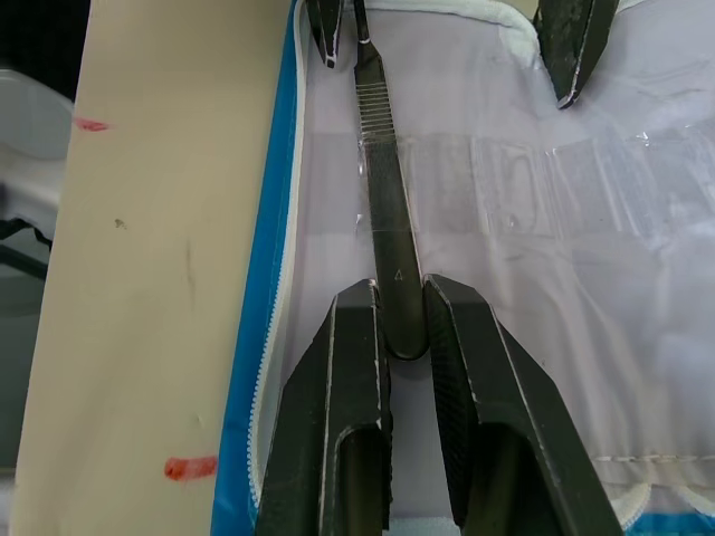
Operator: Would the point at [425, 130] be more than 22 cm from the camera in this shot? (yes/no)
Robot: no
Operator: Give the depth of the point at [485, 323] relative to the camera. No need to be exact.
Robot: 7 cm
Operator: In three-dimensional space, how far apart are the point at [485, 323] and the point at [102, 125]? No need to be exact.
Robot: 14 cm
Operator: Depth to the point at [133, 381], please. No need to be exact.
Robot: 11 cm
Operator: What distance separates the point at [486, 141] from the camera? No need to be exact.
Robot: 14 cm
